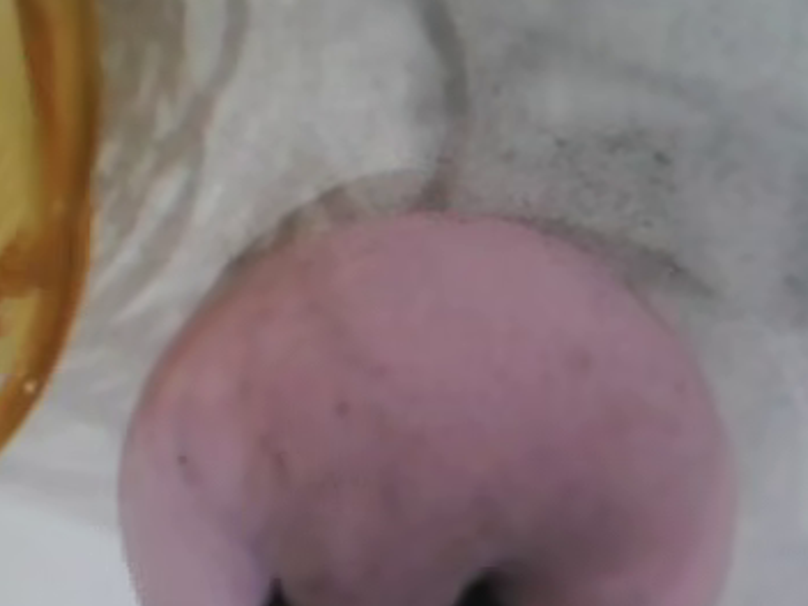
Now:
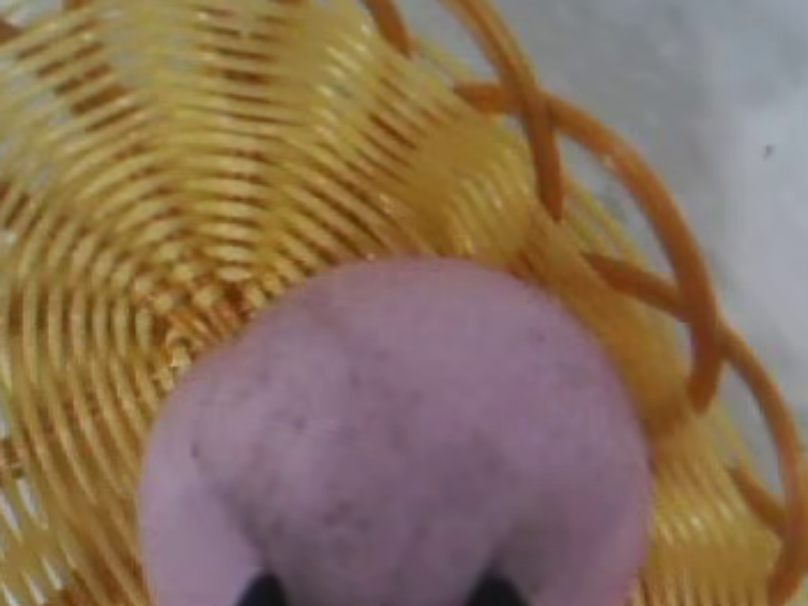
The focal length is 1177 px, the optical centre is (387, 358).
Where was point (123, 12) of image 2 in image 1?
out of view
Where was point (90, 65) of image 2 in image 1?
out of view
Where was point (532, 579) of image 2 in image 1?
moved
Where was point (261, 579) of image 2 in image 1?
on the gripper
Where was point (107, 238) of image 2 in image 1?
out of view
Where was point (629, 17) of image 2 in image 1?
out of view
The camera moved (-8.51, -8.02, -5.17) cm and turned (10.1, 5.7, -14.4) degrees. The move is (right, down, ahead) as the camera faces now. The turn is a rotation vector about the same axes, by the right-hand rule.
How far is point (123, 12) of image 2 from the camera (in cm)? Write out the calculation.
Same point in image 1: out of view, so can't triangulate
Depth by eye ≈ 14.3 cm
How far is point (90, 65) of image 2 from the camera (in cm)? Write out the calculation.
Same point in image 1: out of view, so can't triangulate
Depth by eye ≈ 14.9 cm
